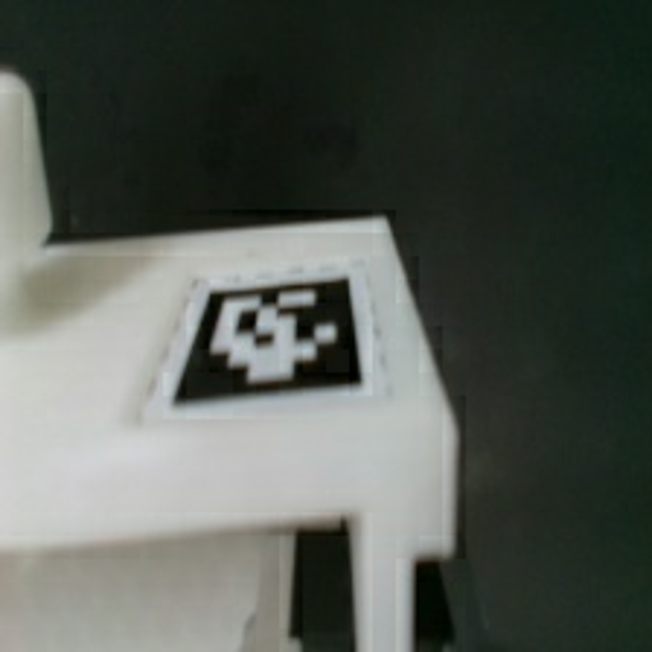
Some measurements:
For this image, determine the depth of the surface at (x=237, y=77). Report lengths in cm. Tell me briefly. Seen from the camera, the surface at (x=237, y=77) lies at a depth of 12 cm.
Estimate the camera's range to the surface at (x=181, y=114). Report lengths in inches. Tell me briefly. The z-distance from the camera to the surface at (x=181, y=114) is 5 in.
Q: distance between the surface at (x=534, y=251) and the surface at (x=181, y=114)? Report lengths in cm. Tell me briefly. As the crow flies, the surface at (x=534, y=251) to the surface at (x=181, y=114) is 10 cm.
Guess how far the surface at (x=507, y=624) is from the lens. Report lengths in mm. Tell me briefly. In this image, the depth of the surface at (x=507, y=624) is roughly 168 mm.
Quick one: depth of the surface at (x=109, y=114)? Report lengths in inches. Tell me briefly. From the viewpoint of this photo, the surface at (x=109, y=114) is 5 in away.
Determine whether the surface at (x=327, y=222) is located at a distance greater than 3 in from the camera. Yes
